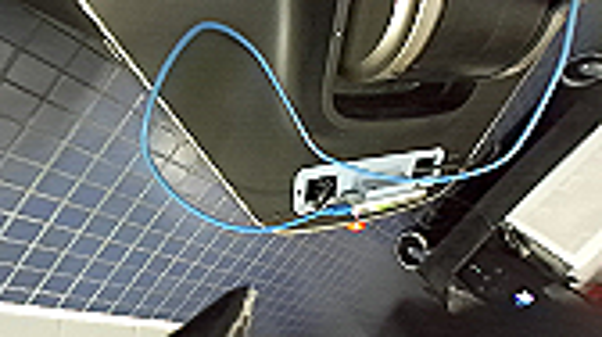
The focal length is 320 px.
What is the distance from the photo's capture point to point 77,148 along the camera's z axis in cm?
48.1

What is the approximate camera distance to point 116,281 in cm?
62.0

